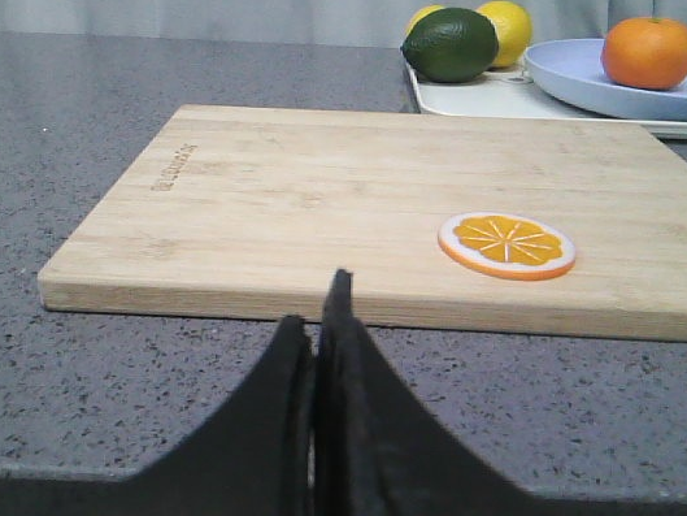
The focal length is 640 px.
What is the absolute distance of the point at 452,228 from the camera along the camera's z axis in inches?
11.53

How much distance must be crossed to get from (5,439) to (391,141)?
27.9cm

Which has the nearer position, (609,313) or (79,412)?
(79,412)

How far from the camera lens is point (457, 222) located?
11.69 inches

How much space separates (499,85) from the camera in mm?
597

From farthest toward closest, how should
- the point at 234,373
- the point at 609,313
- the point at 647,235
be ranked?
the point at 647,235
the point at 609,313
the point at 234,373

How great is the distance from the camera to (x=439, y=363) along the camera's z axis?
9.47 inches

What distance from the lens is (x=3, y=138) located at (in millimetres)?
430

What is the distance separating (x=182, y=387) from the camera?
223 millimetres

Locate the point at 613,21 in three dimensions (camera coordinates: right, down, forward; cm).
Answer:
(31.3, -27.4, 73.6)

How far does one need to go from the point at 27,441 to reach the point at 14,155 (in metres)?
0.265

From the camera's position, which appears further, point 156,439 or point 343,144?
point 343,144

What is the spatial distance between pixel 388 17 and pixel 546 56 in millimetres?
215

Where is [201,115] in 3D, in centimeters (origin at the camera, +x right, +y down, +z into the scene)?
(-9.9, -9.9, 43.6)

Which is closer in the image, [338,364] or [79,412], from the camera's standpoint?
[338,364]

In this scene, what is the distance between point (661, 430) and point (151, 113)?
1.348 ft

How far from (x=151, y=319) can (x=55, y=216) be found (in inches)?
4.57

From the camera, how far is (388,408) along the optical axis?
0.284 feet

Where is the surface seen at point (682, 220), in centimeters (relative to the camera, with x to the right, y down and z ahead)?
(16.7, -1.9, 32.0)

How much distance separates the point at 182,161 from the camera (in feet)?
1.186

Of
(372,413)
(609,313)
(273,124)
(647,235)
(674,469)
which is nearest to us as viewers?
(372,413)

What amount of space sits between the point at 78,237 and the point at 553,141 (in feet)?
0.978

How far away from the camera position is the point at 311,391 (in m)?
0.117
